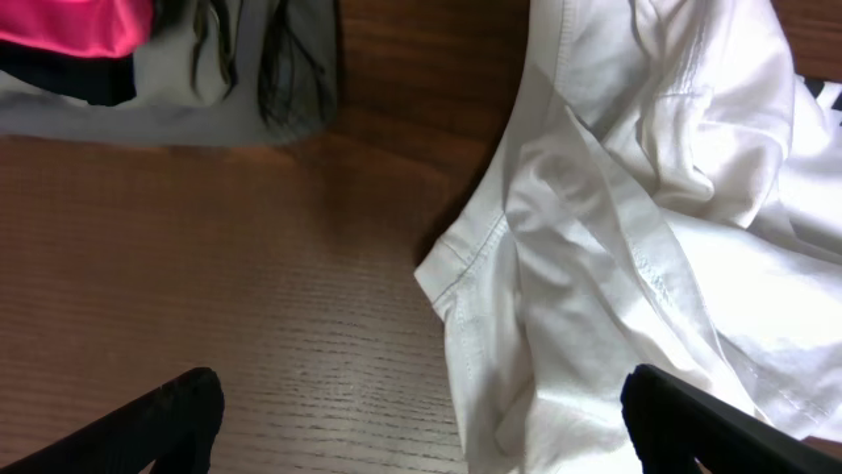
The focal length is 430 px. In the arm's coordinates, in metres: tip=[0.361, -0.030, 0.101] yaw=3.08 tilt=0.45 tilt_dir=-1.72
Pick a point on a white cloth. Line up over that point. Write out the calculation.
White cloth: pixel (626, 256)
Going straight down, the gripper lands at: (412, 304)
Error right in the picture ≈ 0.080 m
Error up in the picture ≈ 0.027 m
Picture right, in the arm's axes = (cos(yaw), sin(yaw)) = (cos(3.08), sin(3.08)) = (-0.998, 0.062)
Picture up, in the arm's axes = (-sin(yaw), cos(yaw)) = (-0.062, -0.998)
Move = error right · picture right + error up · picture up = 0.080 · (-0.998, 0.062) + 0.027 · (-0.062, -0.998) = (-0.082, -0.022) m
Goal = tip + move = (0.361, -0.030) + (-0.082, -0.022) = (0.279, -0.052) m
Length of the move = √((-0.082)² + (-0.022)²) = 0.085 m
Already lined up (within 0.02 m)? 0.085 ≥ 0.02, so no
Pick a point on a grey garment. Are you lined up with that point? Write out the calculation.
Grey garment: pixel (226, 124)
Going straight down, the gripper lands at: (412, 304)
Error right in the picture ≈ -0.077 m
Error up in the picture ≈ 0.078 m
Picture right, in the arm's axes = (cos(yaw), sin(yaw)) = (cos(3.08), sin(3.08)) = (-0.998, 0.062)
Picture up, in the arm's axes = (-sin(yaw), cos(yaw)) = (-0.062, -0.998)
Move = error right · picture right + error up · picture up = -0.077 · (-0.998, 0.062) + 0.078 · (-0.062, -0.998) = (0.072, -0.083) m
Goal = tip + move = (0.361, -0.030) + (0.072, -0.083) = (0.433, -0.113) m
Length of the move = √(0.072² + (-0.083)²) = 0.110 m
Lined up (within 0.02 m)? 0.110 ≥ 0.02, so no
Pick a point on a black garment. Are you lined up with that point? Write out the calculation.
Black garment: pixel (95, 79)
Going straight down, the gripper lands at: (412, 304)
Error right in the picture ≈ -0.106 m
Error up in the picture ≈ 0.085 m
Picture right, in the arm's axes = (cos(yaw), sin(yaw)) = (cos(3.08), sin(3.08)) = (-0.998, 0.062)
Picture up, in the arm's axes = (-sin(yaw), cos(yaw)) = (-0.062, -0.998)
Move = error right · picture right + error up · picture up = -0.106 · (-0.998, 0.062) + 0.085 · (-0.062, -0.998) = (0.101, -0.091) m
Goal = tip + move = (0.361, -0.030) + (0.101, -0.091) = (0.462, -0.121) m
Length of the move = √(0.101² + (-0.091)²) = 0.136 m
Lined up (within 0.02 m)? 0.136 ≥ 0.02, so no
